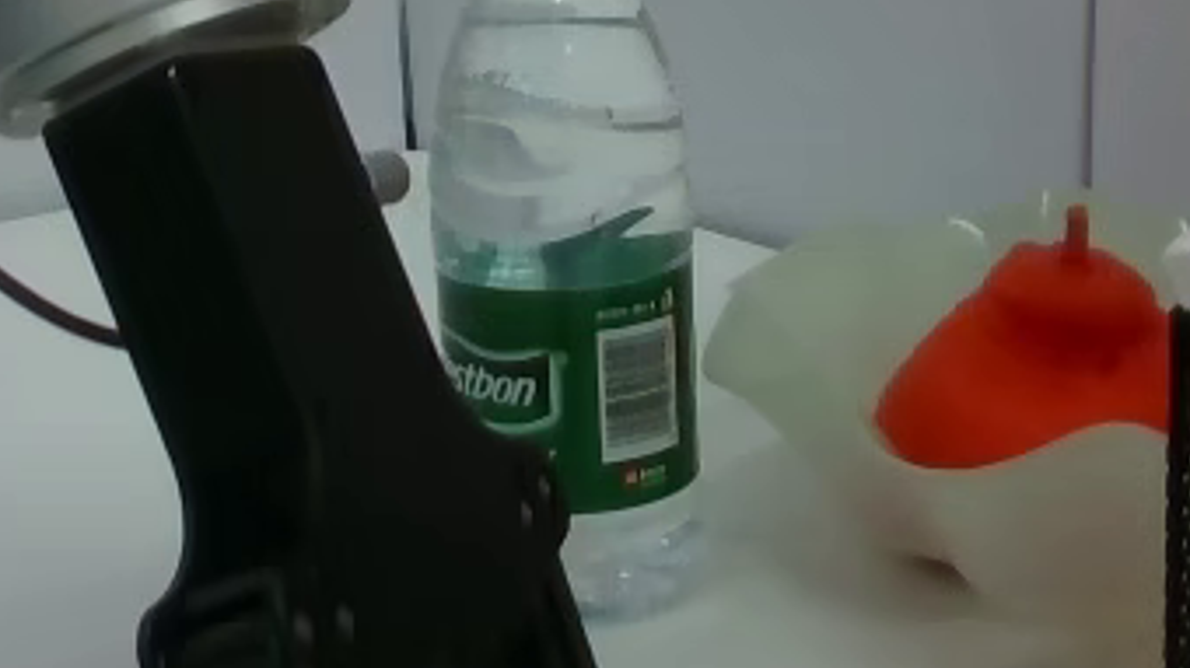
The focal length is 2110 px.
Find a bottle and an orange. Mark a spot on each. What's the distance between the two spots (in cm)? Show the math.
Bottle: pixel (551, 250), depth ~ 46.0 cm
Orange: pixel (1023, 365), depth ~ 48.9 cm
Offset in the image plane ~ 11.3 cm
Depth offset = 48.9 - 46.0 = 2.9 cm
Distance = sqrt(offset in the image plane**2 + depth offset**2) = sqrt(11.3**2 + 2.9**2) = 11.7 cm
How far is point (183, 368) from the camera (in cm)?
27.9
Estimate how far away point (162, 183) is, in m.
0.276
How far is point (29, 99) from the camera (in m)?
0.281
